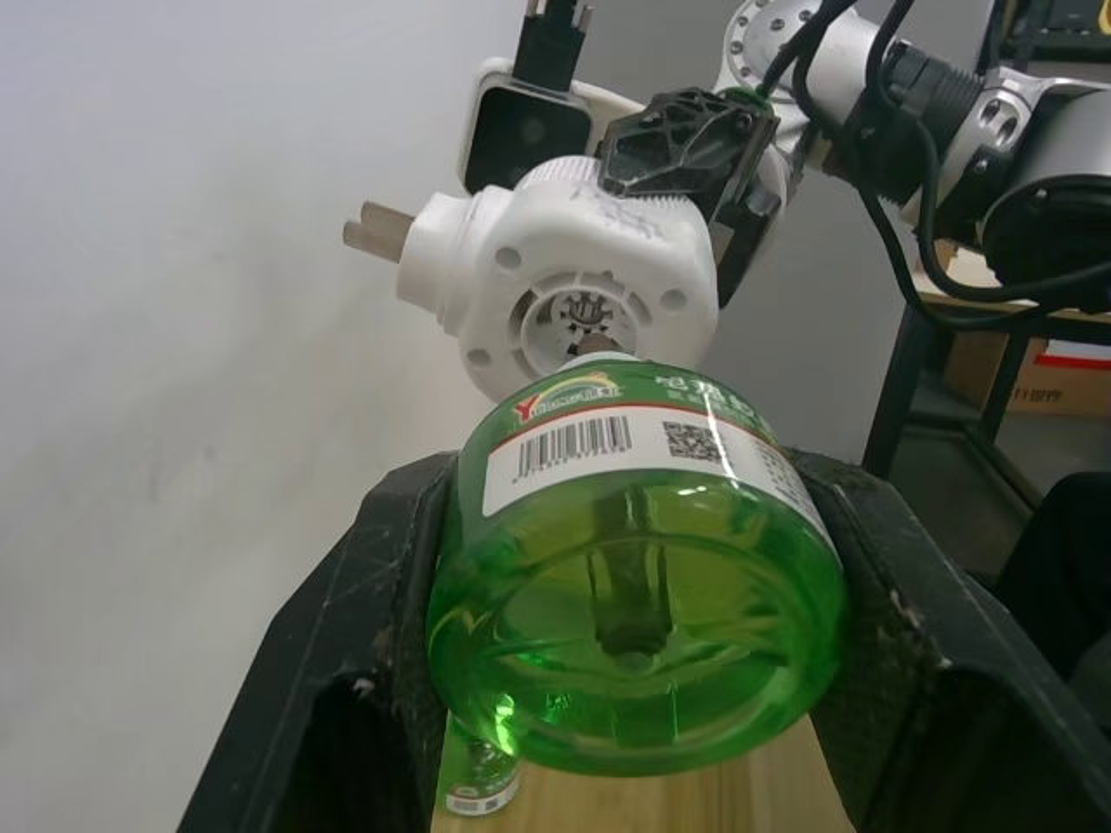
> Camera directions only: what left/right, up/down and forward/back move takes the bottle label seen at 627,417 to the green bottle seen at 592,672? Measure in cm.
left by 0.3 / down by 2.7 / forward by 0.3
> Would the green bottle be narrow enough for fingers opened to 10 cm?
Yes.
